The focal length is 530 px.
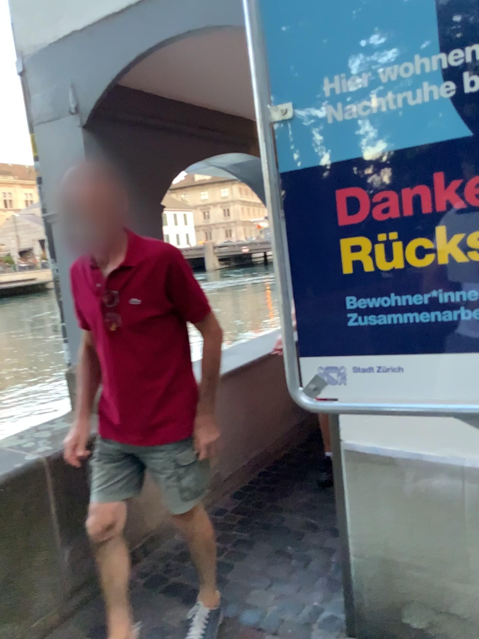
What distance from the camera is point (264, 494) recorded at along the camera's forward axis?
2994 mm

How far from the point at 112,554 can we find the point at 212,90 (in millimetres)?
2090

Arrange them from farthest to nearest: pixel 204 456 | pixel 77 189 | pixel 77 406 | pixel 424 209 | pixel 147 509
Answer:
pixel 147 509 > pixel 77 406 > pixel 204 456 > pixel 77 189 > pixel 424 209

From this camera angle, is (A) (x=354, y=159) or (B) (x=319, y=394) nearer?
(A) (x=354, y=159)

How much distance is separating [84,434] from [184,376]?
410 millimetres

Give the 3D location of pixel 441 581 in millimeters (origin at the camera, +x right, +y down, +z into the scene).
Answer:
(633, 838, 1642)

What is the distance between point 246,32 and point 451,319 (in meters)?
0.72

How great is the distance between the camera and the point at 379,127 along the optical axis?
1003 mm

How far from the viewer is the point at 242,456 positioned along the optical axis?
3.17 meters

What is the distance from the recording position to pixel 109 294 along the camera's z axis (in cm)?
171

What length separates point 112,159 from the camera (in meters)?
2.44

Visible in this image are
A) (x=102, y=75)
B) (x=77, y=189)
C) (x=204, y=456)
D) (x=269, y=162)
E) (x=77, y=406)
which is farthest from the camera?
(x=102, y=75)

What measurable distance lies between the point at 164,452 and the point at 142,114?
1629 millimetres

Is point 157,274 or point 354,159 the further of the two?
point 157,274

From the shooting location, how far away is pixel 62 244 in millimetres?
2688

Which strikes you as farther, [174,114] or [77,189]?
[174,114]

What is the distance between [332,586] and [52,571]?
3.63 ft

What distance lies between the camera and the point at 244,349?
11.5 feet

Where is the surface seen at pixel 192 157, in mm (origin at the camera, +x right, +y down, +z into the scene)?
(-261, -873, 2967)

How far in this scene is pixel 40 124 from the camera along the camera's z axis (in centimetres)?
250

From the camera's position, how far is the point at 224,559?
238 centimetres

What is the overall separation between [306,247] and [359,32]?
1.35 feet

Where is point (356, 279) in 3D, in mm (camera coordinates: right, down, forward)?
(239, -66, 1064)
